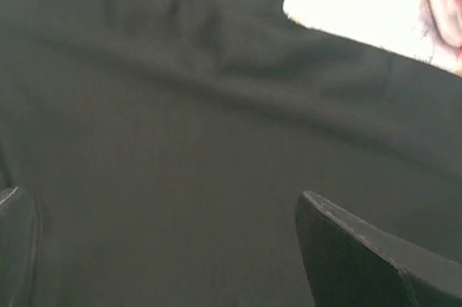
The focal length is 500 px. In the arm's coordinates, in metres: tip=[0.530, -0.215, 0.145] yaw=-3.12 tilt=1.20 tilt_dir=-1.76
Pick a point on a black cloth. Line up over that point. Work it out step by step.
Black cloth: pixel (116, 66)
Spot straight below the gripper: (45, 231)
Offset right in the image: about 0.034 m
Offset up in the image: about 0.099 m
Image right, in the arm's axes = (cos(yaw), sin(yaw)) = (cos(-3.12), sin(-3.12)) = (-1.000, -0.022)
Image up, in the arm's axes = (-sin(yaw), cos(yaw)) = (0.022, -1.000)
Move = offset right * image right + offset up * image up = 0.034 * (-1.000, -0.022) + 0.099 * (0.022, -1.000) = (-0.032, -0.100) m
Target = tip + move = (0.530, -0.215) + (-0.032, -0.100) = (0.498, -0.315) m
Length of the move = sqrt((-0.032)^2 + (-0.100)^2) = 0.105 m
Lined up before moving (within 0.02 m)? 0.105 >= 0.02, so no
